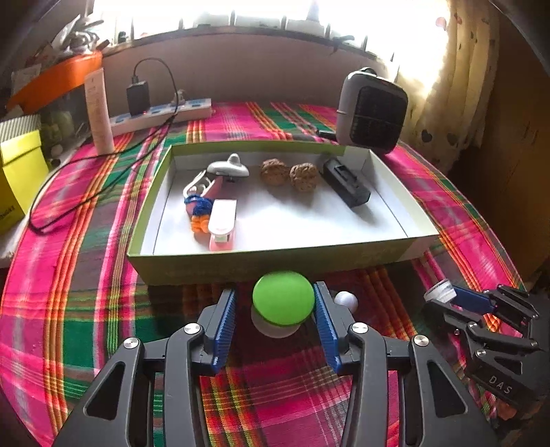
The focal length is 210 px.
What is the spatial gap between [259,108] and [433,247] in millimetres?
431

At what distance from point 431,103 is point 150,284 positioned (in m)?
0.893

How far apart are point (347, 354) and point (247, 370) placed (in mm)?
66

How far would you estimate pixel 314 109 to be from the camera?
1.552 ft

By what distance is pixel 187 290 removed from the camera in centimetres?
13.1

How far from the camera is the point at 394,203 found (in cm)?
20.7

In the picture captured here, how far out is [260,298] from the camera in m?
0.104

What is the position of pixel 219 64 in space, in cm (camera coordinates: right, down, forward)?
(-14.4, -43.9, 40.8)

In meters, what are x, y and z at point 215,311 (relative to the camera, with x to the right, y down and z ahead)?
(-0.027, 0.036, 0.091)

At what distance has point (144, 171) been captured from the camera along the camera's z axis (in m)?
0.215

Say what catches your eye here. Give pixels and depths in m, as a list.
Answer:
- shallow green-and-white box (275,264): 0.128 m
- green lid (283,298): 0.105 m
- black block (348,183): 0.205 m
- pink clip (222,224): 0.140 m

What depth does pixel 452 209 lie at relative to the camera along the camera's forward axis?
9.80 inches

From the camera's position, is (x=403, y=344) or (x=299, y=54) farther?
(x=299, y=54)

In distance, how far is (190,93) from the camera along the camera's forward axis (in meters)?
0.441

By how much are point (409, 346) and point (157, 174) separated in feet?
0.670

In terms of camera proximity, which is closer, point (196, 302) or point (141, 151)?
point (196, 302)

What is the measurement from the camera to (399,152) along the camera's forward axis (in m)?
0.362

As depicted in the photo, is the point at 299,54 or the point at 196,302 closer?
the point at 196,302
